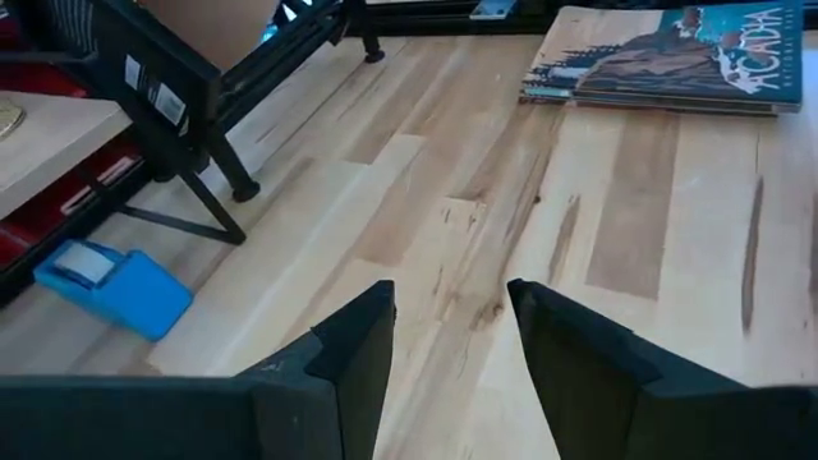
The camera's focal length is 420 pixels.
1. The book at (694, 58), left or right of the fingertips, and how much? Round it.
Right by 10 in.
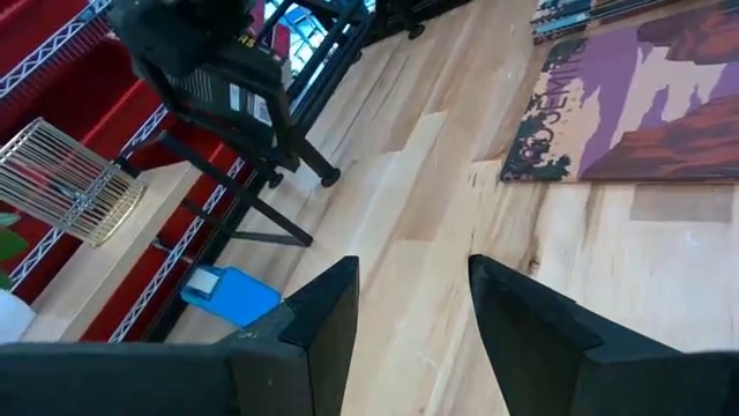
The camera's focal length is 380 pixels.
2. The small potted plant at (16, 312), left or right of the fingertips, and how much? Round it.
Left by 14 in.
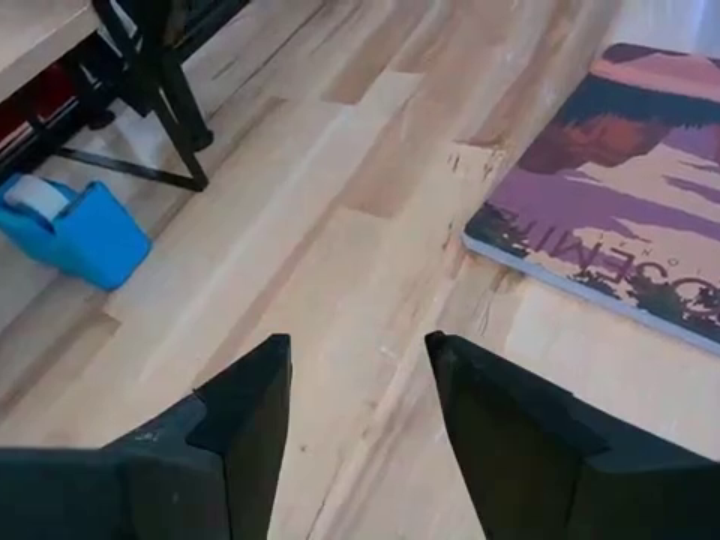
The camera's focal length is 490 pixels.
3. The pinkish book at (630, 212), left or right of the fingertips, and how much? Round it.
Right by 7 in.
